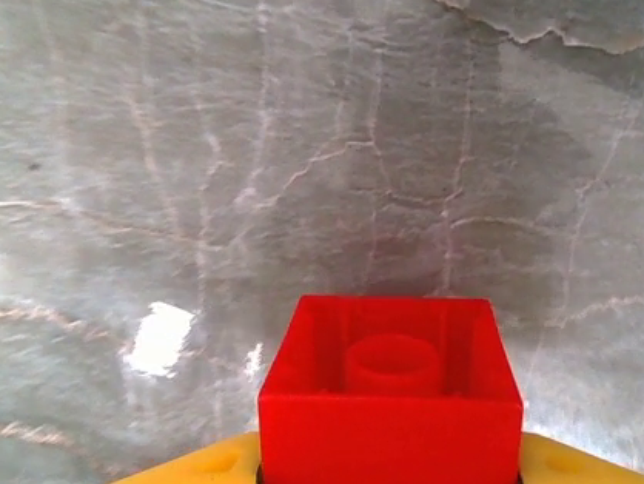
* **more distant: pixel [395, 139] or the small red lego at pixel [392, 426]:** pixel [395, 139]
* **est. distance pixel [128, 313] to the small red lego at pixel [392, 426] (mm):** 66
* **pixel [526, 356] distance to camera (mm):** 111
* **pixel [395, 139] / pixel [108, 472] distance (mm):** 91
